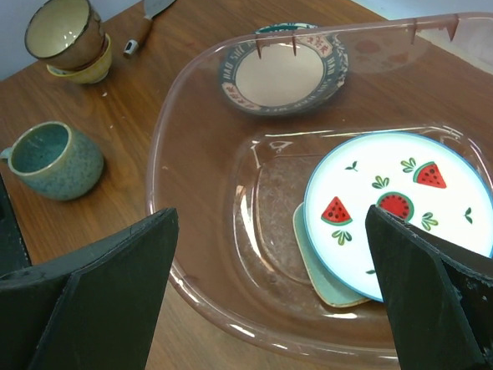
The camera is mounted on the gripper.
the grey-teal mug distance (gripper tips): 406mm
the white watermelon-motif plate at (405, 173) along-axis offset from fingertips: 173mm
lateral correction for the white watermelon-motif plate at (405, 173): right
